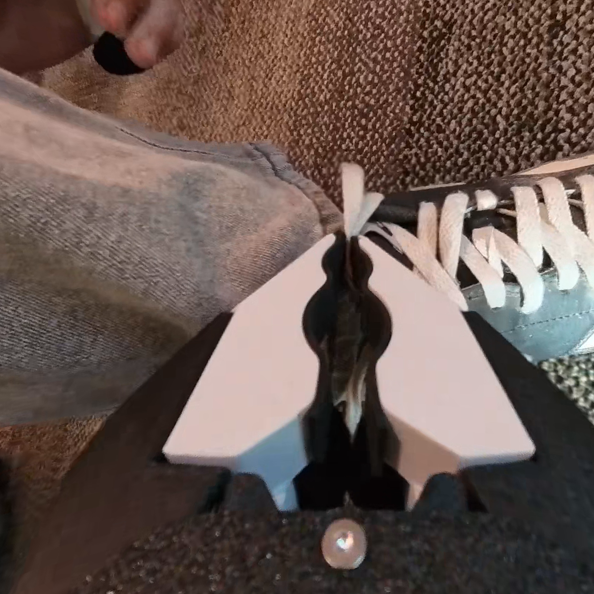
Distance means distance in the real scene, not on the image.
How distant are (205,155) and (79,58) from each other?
0.567 metres

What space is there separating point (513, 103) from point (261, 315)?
0.812ft

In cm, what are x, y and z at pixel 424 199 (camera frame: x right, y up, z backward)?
(5.8, 4.4, -16.1)

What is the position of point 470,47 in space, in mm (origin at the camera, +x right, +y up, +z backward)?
(128, 184, -257)

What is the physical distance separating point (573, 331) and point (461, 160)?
0.151 metres

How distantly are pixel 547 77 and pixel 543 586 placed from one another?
288mm

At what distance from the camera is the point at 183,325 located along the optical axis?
0.450 feet

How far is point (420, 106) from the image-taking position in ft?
0.901

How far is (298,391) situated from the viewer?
0.077m

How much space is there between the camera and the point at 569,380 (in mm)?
196

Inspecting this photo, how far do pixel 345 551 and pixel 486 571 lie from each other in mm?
18

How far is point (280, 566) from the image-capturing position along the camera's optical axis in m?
0.050

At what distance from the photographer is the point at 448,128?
258mm

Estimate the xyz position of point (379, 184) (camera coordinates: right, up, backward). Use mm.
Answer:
(66, 88, -286)

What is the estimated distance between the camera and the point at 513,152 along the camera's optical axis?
9.05 inches

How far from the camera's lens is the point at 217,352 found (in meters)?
0.088

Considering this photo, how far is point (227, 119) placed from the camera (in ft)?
1.304
